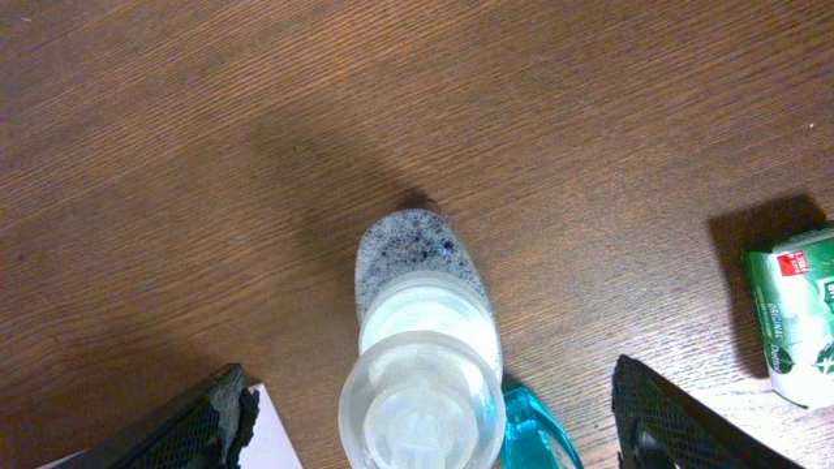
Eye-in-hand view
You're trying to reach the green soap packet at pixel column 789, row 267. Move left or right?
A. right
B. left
A. right
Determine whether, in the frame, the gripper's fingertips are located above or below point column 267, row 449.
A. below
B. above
B. above
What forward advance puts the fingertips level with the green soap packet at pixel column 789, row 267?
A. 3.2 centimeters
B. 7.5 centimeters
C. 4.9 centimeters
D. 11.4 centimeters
D. 11.4 centimeters
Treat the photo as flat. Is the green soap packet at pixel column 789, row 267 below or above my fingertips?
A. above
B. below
A. above
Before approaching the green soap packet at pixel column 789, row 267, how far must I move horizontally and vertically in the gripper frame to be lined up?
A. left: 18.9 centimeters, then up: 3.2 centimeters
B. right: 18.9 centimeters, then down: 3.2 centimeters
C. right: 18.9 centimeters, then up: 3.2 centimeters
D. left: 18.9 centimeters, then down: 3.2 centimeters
B. right: 18.9 centimeters, then down: 3.2 centimeters
